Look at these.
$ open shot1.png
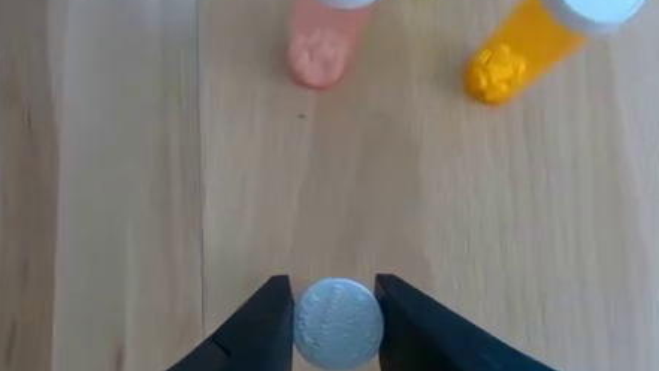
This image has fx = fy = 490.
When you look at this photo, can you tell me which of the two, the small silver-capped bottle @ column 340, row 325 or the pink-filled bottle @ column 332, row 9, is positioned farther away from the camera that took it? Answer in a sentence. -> Checking the small silver-capped bottle @ column 340, row 325 against the pink-filled bottle @ column 332, row 9, the farther from the camera turns out to be the pink-filled bottle.
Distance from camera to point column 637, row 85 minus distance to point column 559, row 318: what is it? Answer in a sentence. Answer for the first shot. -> From the camera, point column 637, row 85 is more distant than point column 559, row 318 by 3.0 centimetres.
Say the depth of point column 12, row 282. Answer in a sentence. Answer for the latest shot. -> The camera is separated from point column 12, row 282 by 28.2 centimetres.
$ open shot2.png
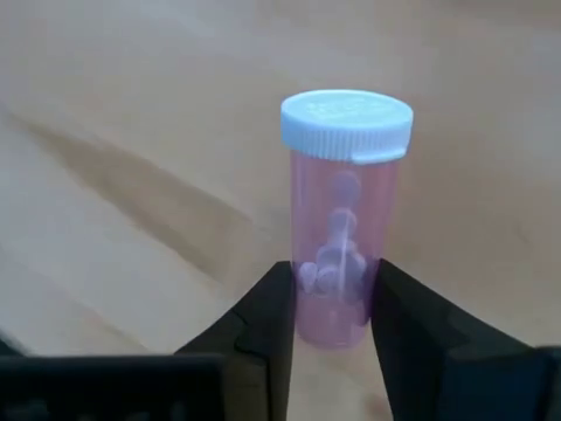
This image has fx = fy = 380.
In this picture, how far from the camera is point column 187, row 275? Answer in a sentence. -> The camera sees point column 187, row 275 at a depth of 15.0 centimetres.
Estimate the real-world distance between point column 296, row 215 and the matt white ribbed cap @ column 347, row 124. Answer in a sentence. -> The distance separating point column 296, row 215 and the matt white ribbed cap @ column 347, row 124 is roughly 2.9 centimetres.
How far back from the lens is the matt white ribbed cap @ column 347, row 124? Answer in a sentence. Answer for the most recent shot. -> From the look of it, the matt white ribbed cap @ column 347, row 124 is 7.4 centimetres from the camera.
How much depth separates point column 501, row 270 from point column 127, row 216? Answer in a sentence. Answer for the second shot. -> The depth offset of point column 127, row 216 relative to point column 501, row 270 is 5.0 centimetres.
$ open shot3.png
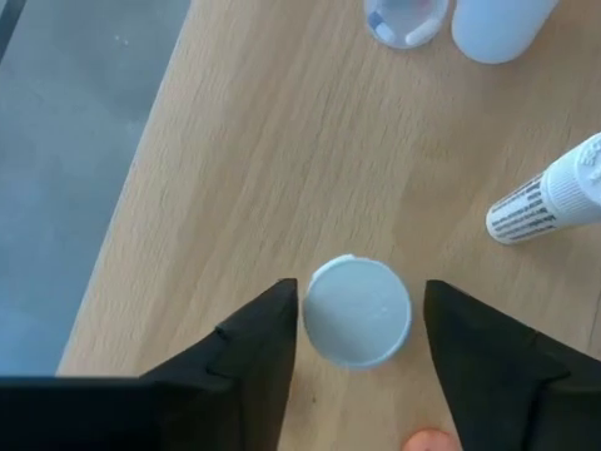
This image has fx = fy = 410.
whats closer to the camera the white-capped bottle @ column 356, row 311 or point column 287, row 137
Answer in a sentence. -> Between the white-capped bottle @ column 356, row 311 and point column 287, row 137, the one more in the foreground is the white-capped bottle @ column 356, row 311.
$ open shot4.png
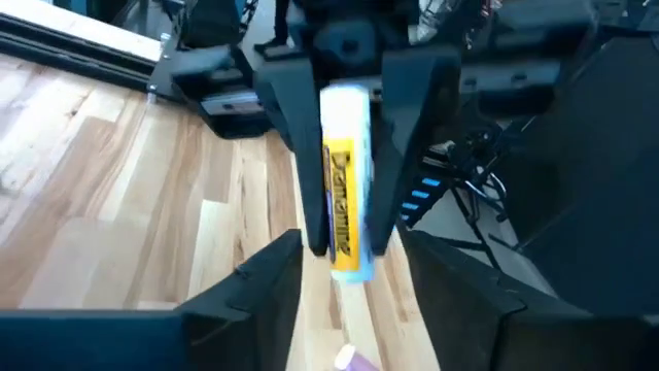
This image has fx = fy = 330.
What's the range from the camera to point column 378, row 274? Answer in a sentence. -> In this image, the depth of point column 378, row 274 is roughly 47.6 centimetres.
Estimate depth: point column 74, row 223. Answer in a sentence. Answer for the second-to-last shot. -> Along the camera's viewing axis, point column 74, row 223 is 133.0 centimetres out.
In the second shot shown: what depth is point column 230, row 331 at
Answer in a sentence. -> The distance from the camera to point column 230, row 331 is 6.6 centimetres.
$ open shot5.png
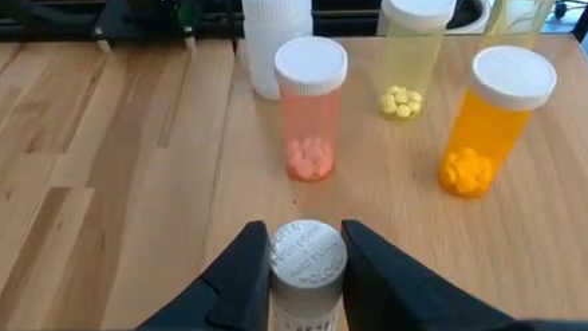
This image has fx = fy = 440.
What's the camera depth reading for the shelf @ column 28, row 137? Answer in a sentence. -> From the viewpoint of this photo, the shelf @ column 28, row 137 is 42.0 centimetres away.
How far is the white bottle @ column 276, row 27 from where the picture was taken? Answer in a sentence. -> The distance between the lens and the white bottle @ column 276, row 27 is 19.8 centimetres.
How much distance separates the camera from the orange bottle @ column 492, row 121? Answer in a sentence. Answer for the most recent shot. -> The photo places the orange bottle @ column 492, row 121 at a depth of 15.6 centimetres.
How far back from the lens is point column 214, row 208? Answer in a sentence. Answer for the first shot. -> The range from the camera to point column 214, row 208 is 16.7 centimetres.
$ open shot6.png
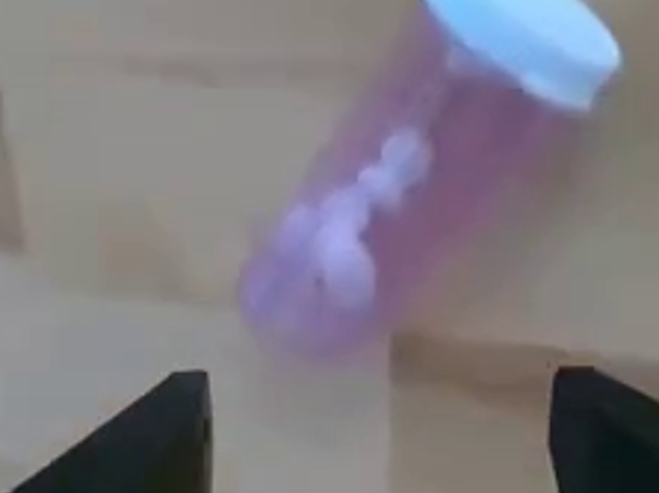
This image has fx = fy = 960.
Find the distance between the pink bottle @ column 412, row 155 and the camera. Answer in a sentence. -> From where the picture was taken, the pink bottle @ column 412, row 155 is about 14.7 centimetres away.
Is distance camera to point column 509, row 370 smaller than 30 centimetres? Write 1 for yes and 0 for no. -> 1
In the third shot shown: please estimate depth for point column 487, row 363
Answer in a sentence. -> Point column 487, row 363 lies at roughly 7.1 centimetres from the camera.
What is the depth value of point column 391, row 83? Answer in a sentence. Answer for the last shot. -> The distance from the camera to point column 391, row 83 is 14.5 centimetres.
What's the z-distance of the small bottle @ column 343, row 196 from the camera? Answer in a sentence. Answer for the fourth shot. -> The small bottle @ column 343, row 196 is at a depth of 12.9 centimetres.
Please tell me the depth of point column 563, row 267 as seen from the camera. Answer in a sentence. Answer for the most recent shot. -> Point column 563, row 267 lies at roughly 14.9 centimetres from the camera.
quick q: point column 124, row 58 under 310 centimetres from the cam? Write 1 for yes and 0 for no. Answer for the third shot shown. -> 1
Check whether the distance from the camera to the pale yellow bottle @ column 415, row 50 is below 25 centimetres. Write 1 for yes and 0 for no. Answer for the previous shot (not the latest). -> 1
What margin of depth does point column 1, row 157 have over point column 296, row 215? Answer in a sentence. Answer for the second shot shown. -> Relative to point column 296, row 215, point column 1, row 157 is further back by 8.2 centimetres.
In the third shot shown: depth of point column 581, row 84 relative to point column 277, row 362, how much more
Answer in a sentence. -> The depth gap between point column 277, row 362 and the farther point column 581, row 84 is 7.1 centimetres.
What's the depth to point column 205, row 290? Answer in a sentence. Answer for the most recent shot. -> The camera is separated from point column 205, row 290 by 17.1 centimetres.
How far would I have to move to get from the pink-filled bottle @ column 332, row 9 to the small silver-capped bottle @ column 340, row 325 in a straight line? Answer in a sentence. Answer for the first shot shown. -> The vector from the pink-filled bottle @ column 332, row 9 to the small silver-capped bottle @ column 340, row 325 has a length of 8.5 centimetres.
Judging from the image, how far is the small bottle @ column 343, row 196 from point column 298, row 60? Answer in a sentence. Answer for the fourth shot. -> From the small bottle @ column 343, row 196 to point column 298, row 60 it is 6.5 centimetres.
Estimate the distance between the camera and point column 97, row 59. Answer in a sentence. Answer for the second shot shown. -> The range from the camera to point column 97, row 59 is 14.2 centimetres.
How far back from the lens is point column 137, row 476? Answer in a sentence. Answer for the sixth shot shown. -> In camera coordinates, point column 137, row 476 has a depth of 7.6 centimetres.
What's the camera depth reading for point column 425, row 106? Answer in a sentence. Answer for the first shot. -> From where the picture was taken, point column 425, row 106 is about 19.3 centimetres away.
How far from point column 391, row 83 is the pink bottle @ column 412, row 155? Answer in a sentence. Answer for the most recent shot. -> The vector from the pink bottle @ column 412, row 155 to point column 391, row 83 has a length of 1.1 centimetres.
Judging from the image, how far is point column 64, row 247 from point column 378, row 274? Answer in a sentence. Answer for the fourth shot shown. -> The vector from point column 64, row 247 to point column 378, row 274 has a length of 36.9 centimetres.
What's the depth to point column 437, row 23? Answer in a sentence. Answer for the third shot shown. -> The distance from the camera to point column 437, row 23 is 16.0 centimetres.
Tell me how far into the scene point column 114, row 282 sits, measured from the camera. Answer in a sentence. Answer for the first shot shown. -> The camera is separated from point column 114, row 282 by 29.3 centimetres.
